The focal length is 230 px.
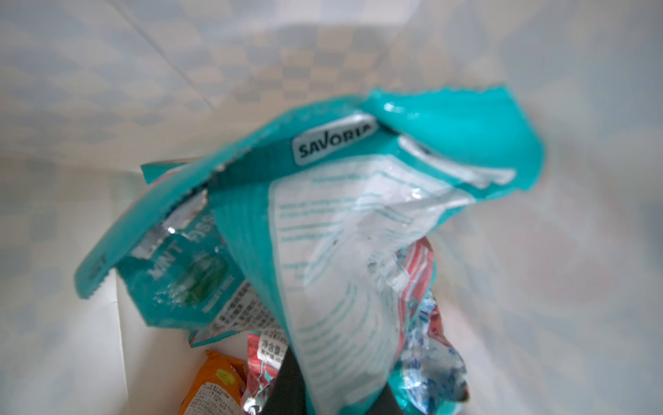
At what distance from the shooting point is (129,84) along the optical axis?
70 mm

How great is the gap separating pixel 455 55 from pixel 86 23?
79mm

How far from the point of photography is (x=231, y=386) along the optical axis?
7.62 inches

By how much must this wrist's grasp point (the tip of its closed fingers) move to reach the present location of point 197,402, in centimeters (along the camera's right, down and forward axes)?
(-9.9, 8.7, 8.1)

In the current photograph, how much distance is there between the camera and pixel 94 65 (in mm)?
60

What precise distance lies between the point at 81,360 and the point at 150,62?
143mm

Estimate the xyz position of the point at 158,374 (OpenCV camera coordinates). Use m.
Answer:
(-0.119, 0.109, 0.162)

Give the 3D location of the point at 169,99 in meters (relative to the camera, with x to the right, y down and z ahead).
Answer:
(-0.056, -0.036, 0.081)

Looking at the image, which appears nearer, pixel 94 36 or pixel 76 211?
pixel 94 36

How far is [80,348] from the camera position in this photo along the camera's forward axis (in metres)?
0.116

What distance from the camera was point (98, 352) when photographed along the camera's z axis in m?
0.125

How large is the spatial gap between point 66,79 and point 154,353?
168 mm

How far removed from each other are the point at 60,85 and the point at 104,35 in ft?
0.088

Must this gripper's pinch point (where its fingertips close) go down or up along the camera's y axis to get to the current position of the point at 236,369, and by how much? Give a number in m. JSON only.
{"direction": "down", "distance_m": 0.087}

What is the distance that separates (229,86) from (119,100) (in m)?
0.036

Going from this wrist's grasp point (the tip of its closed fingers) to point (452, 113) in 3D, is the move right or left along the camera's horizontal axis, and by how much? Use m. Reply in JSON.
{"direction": "right", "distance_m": 0.028}

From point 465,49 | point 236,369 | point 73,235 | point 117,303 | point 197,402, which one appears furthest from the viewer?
point 236,369

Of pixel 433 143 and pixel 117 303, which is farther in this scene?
pixel 117 303

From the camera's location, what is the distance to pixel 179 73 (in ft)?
0.226

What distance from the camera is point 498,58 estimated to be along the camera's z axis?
0.045 metres

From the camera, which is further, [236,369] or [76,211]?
[236,369]

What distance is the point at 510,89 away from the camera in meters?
0.046

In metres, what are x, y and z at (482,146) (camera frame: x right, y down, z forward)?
(0.034, -0.013, 0.051)

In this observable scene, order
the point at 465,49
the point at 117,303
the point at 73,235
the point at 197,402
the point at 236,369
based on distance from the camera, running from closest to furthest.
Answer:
the point at 465,49 < the point at 73,235 < the point at 117,303 < the point at 197,402 < the point at 236,369

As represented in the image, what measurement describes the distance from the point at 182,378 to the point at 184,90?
0.672ft

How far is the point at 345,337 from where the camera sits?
6.1 cm

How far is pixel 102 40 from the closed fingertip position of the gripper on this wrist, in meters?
0.109
